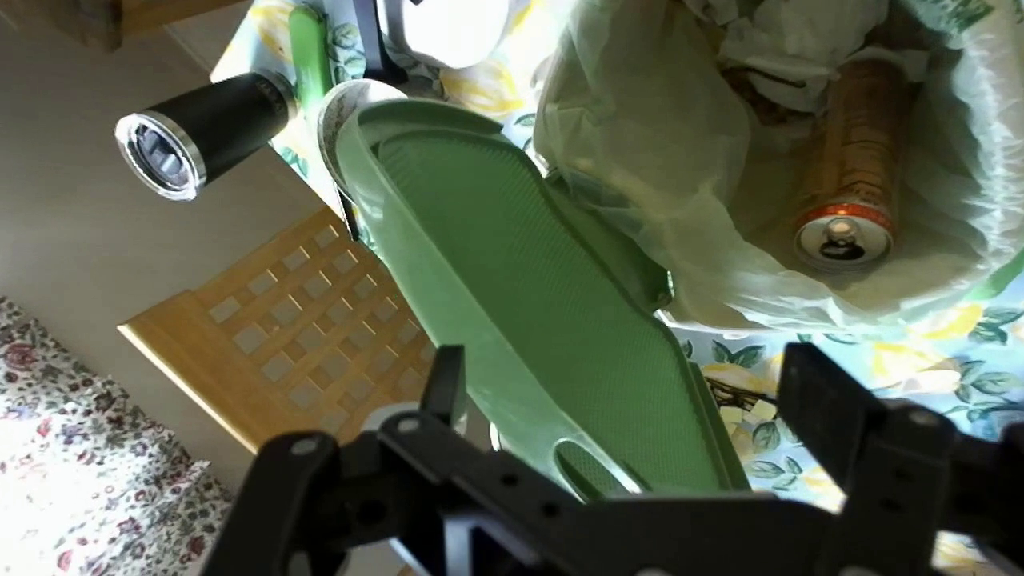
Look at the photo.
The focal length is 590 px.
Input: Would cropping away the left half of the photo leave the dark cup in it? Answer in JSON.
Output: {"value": "no"}
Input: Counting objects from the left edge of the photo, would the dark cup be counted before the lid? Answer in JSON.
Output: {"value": "yes"}
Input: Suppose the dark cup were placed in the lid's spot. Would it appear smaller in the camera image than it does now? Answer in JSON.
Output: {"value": "no"}
